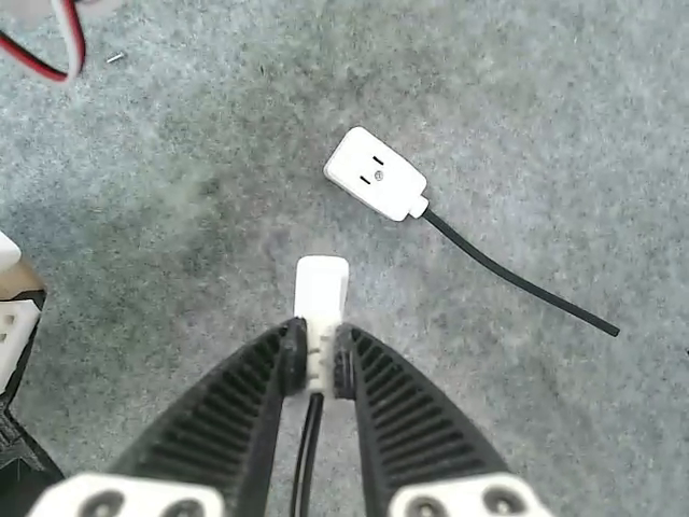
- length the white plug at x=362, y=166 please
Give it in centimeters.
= 5.9
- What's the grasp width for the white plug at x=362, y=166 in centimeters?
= 3.1
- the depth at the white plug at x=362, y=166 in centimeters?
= 26.0
